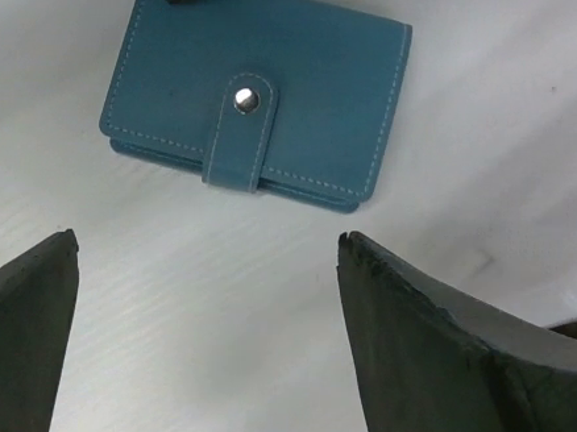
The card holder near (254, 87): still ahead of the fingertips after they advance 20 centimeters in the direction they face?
No.
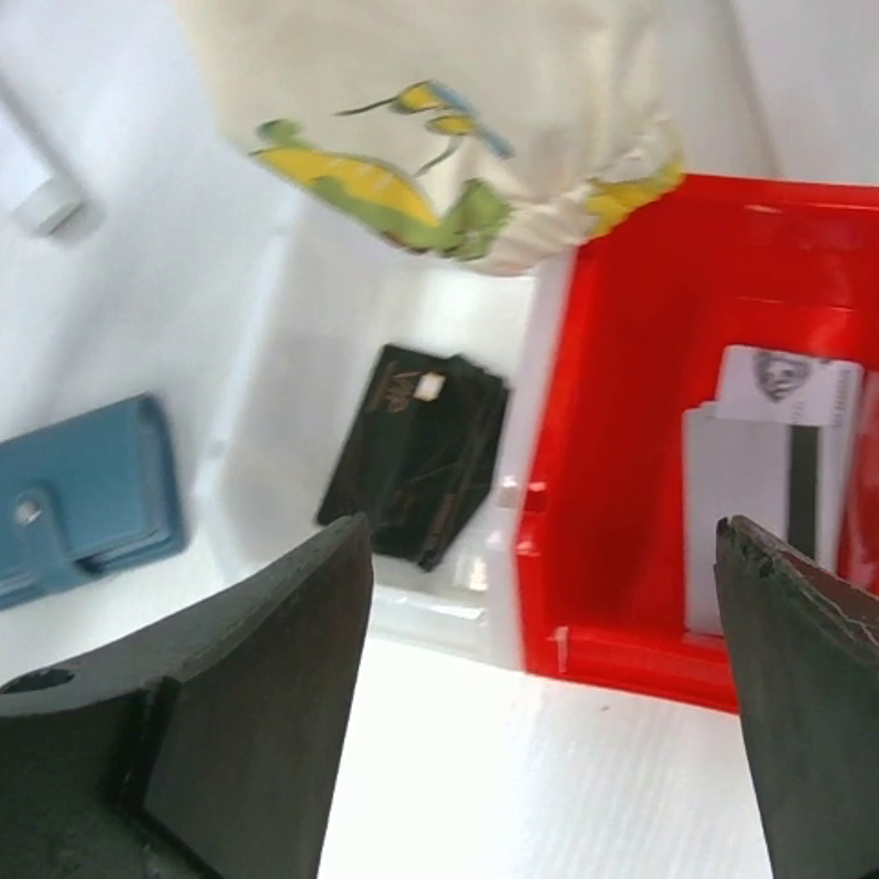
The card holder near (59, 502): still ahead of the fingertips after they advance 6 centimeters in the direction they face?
Yes.
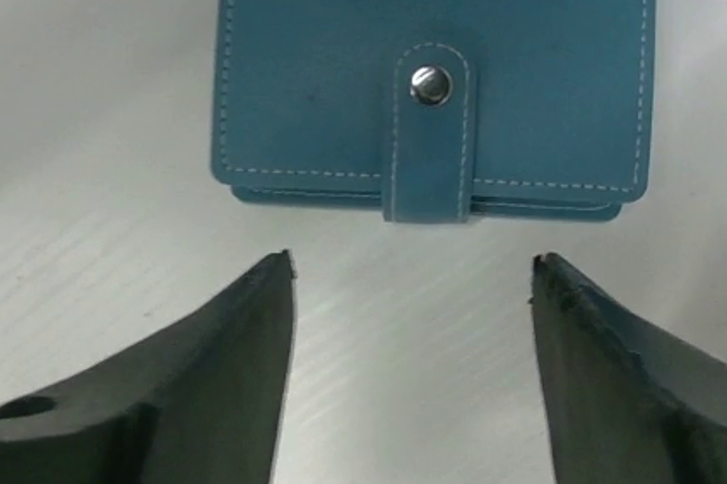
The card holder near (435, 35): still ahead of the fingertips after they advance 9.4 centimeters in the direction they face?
No.
